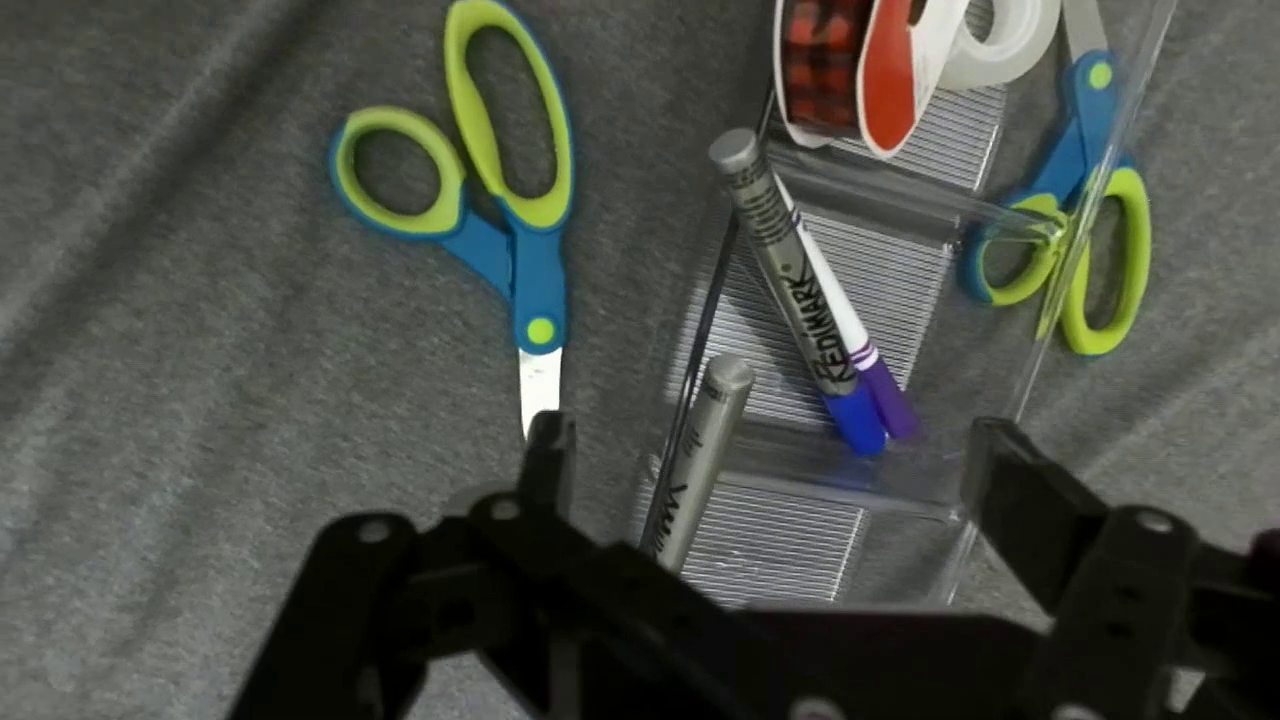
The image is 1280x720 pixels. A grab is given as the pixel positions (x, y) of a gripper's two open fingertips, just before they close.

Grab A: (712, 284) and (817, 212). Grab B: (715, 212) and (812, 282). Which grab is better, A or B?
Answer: A

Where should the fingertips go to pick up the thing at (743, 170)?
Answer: [[760, 356], [862, 271]]

